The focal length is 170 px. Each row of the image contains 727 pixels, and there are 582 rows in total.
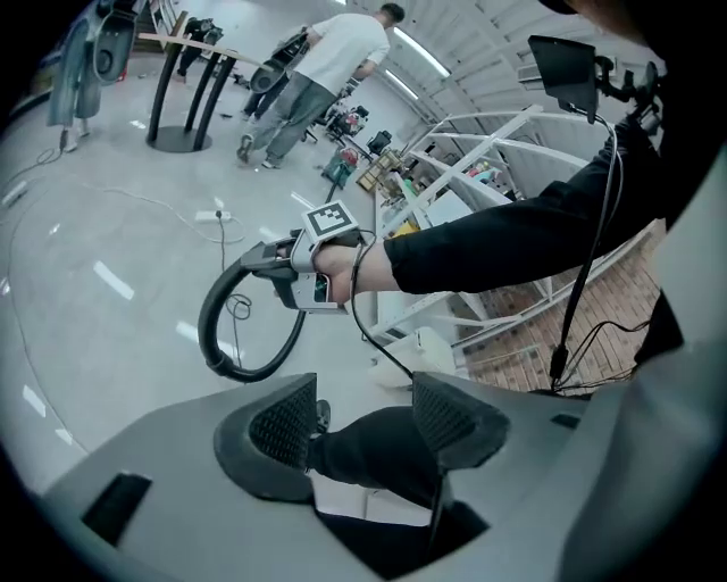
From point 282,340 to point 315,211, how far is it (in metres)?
0.65

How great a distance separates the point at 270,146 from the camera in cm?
109.4

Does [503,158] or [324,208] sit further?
[503,158]

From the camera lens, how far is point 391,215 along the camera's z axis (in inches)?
72.60

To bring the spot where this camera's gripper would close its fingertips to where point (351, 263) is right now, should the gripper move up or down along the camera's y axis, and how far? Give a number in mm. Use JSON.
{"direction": "up", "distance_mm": 88}

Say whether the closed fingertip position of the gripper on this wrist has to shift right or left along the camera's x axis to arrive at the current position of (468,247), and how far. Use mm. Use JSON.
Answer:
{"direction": "right", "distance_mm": 103}

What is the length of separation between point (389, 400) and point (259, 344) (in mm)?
772

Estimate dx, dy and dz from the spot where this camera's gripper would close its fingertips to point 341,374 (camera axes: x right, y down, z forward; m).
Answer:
(-0.134, 0.372, 0.706)

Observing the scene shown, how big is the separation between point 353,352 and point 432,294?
53.1 centimetres

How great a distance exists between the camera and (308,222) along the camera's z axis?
0.736ft

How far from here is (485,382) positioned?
914 mm

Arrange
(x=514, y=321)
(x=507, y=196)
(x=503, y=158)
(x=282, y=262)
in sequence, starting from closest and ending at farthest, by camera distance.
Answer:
(x=282, y=262)
(x=507, y=196)
(x=514, y=321)
(x=503, y=158)

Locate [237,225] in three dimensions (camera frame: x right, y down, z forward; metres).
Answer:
(-0.722, -0.366, 0.805)

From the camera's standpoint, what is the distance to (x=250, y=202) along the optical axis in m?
0.94

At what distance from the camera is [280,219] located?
1056 mm

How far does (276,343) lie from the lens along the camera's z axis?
68.0 cm

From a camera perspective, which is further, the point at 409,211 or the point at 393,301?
the point at 409,211

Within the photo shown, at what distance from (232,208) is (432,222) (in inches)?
50.39

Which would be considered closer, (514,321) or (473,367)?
(514,321)

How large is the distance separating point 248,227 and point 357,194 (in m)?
1.93

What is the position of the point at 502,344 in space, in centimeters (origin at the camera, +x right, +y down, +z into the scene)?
(90.8, 36.3, 94.4)

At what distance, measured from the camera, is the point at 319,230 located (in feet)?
0.71

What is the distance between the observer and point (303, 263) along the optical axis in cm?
21.3

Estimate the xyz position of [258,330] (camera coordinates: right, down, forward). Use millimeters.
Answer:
(-459, 169, 655)

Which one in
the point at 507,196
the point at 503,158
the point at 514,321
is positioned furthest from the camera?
the point at 503,158

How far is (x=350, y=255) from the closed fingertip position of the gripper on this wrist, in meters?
0.15

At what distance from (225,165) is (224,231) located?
28.91 inches
